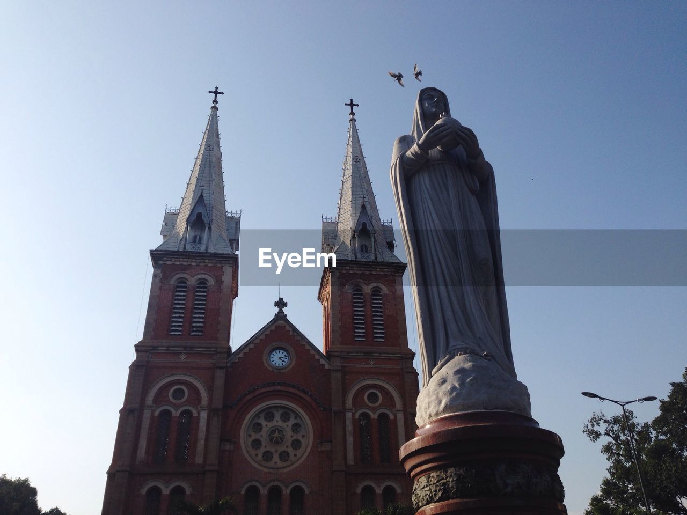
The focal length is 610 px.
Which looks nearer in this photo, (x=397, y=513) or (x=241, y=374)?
(x=397, y=513)

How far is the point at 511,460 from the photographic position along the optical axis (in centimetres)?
454

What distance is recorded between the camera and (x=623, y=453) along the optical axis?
28.5 meters

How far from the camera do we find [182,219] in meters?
29.6

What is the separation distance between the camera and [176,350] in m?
25.8

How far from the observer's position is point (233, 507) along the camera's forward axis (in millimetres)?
20422

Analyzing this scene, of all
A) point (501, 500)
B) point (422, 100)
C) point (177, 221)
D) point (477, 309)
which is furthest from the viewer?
point (177, 221)

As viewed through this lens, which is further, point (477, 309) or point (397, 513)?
point (397, 513)

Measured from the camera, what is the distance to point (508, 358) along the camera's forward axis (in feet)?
18.5

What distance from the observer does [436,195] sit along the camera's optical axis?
245 inches

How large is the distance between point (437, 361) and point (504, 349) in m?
0.69

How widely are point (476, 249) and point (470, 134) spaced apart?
1.13 meters

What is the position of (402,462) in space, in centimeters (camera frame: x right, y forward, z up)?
(50, 518, -173)

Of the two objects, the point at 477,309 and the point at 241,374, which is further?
the point at 241,374

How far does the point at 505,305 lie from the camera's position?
5.99 meters

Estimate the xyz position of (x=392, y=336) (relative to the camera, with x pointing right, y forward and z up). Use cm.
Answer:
(219, 2764, -355)

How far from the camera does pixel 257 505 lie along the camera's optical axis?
75.9ft

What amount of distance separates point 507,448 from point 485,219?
266 centimetres

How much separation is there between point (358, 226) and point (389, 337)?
20.5ft

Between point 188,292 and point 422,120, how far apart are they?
22.1 metres

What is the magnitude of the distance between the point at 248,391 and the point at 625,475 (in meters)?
17.5

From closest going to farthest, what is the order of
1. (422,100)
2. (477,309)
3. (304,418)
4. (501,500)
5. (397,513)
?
(501,500) → (477,309) → (422,100) → (397,513) → (304,418)

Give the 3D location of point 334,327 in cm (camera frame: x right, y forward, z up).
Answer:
(-42, 2739, -313)
